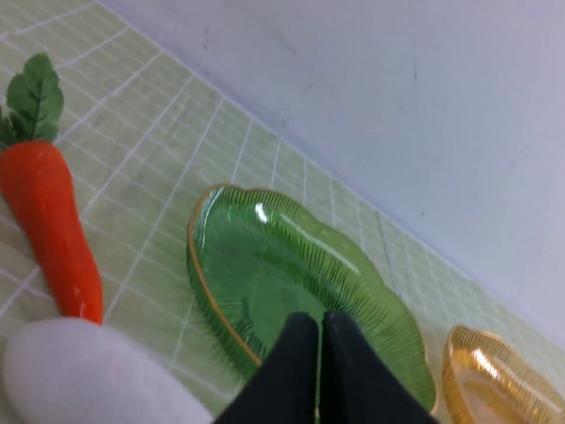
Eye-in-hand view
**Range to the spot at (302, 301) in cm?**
47.6 cm

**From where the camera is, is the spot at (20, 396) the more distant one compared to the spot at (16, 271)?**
no

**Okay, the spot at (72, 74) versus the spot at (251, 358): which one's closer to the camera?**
the spot at (251, 358)

